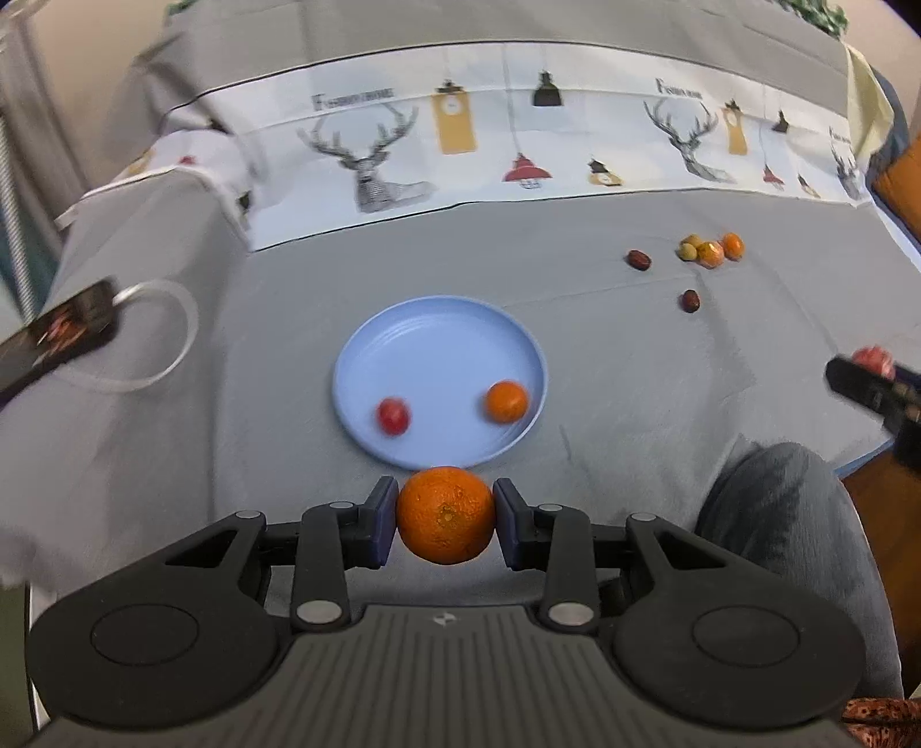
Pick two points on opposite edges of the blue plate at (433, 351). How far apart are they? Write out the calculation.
Real size ~ 20.3 cm
Opposite edges: (333, 388), (546, 376)
Apparent size = sqrt((546 - 333)**2 + (388 - 376)**2) = 213 px
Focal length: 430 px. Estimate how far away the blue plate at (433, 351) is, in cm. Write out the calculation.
Distance from the camera = focal length * real size / apparent size = 430 * 20.3 / 213 = 41.0 cm
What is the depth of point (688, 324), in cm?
46.1
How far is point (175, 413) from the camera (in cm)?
31.9
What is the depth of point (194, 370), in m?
0.363
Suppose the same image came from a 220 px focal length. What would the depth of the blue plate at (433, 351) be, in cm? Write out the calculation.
Distance from the camera = focal length * real size / apparent size = 220 * 20.3 / 213 = 21.0 cm
